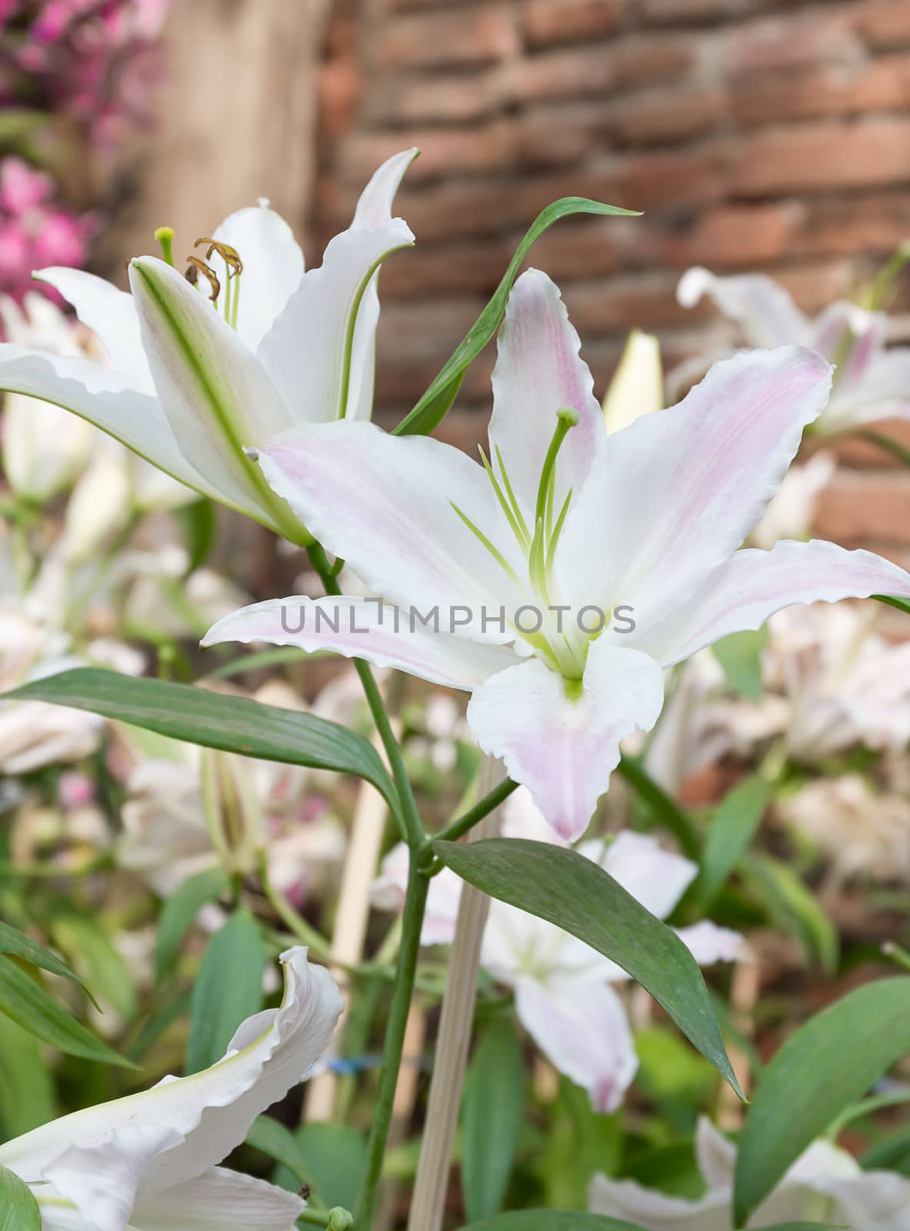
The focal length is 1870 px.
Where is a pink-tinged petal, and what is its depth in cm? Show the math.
Position in the image: (365, 637)
Edge pixels: (219, 619), (510, 664)
Size in pixels = sqrt((510 - 219)**2 + (664 - 619)**2) = 294 px
True size ~ 8.7 cm
Depth = focal length * true size / size in pixels = 1870 * 8.7 / 294 = 55.3 cm
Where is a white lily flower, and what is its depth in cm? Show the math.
Position in the image: (564, 960)
Edge pixels: (398, 846), (631, 1031)
Size in pixels = sqrt((631 - 398)**2 + (1031 - 846)**2) = 298 px
True size ~ 12.9 cm
Depth = focal length * true size / size in pixels = 1870 * 12.9 / 298 = 80.9 cm
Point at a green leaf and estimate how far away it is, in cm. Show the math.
Position in the image: (596, 925)
Edge pixels: (434, 843), (739, 1089)
Size in pixels = sqrt((739 - 434)**2 + (1089 - 843)**2) = 392 px
True size ~ 11.5 cm
Depth = focal length * true size / size in pixels = 1870 * 11.5 / 392 = 54.9 cm
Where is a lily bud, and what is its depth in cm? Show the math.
Position in the image: (231, 812)
Edge pixels: (213, 748), (245, 874)
Size in pixels = sqrt((245 - 213)**2 + (874 - 748)**2) = 130 px
True size ~ 5.7 cm
Depth = focal length * true size / size in pixels = 1870 * 5.7 / 130 = 82.0 cm
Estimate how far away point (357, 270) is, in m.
0.582
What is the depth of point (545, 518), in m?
0.589
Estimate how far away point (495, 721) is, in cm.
53.2
